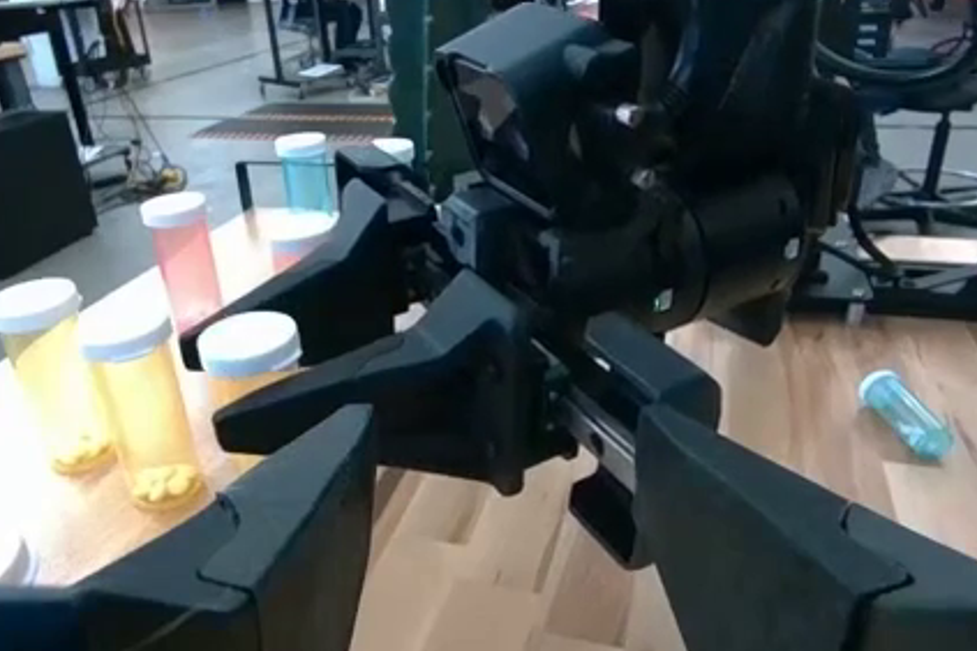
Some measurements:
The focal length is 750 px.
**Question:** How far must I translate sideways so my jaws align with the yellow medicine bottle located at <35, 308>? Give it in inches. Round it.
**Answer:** left 5 in

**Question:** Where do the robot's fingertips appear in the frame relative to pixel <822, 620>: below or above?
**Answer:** above

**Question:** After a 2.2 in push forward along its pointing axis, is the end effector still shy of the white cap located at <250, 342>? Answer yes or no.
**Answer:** yes

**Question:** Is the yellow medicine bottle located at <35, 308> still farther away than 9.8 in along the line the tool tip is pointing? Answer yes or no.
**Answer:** no

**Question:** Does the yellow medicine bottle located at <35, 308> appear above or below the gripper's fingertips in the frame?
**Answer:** above

